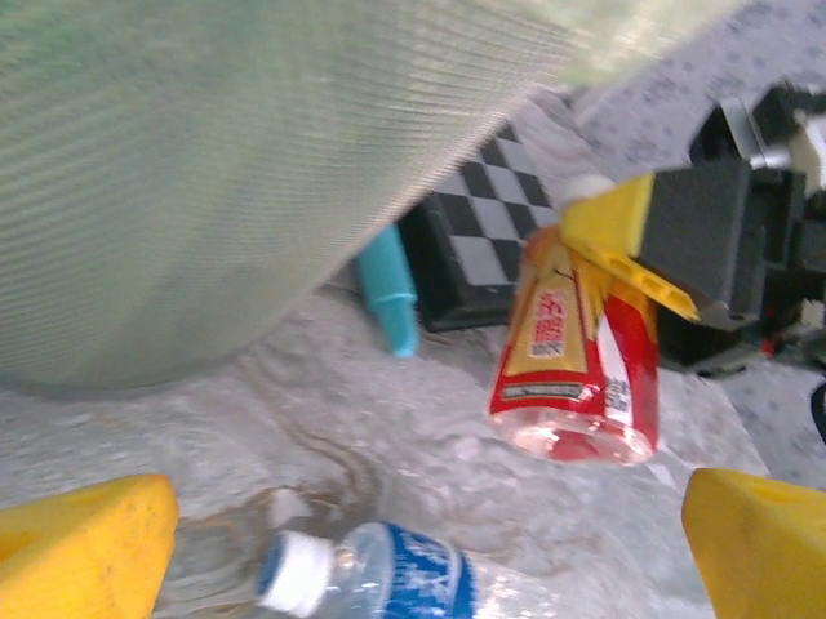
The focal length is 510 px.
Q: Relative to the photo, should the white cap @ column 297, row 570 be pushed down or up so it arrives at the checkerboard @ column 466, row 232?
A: Up
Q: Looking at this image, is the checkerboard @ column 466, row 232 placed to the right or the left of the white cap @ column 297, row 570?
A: Right
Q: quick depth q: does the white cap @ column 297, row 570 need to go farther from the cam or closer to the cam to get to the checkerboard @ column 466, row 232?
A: Farther
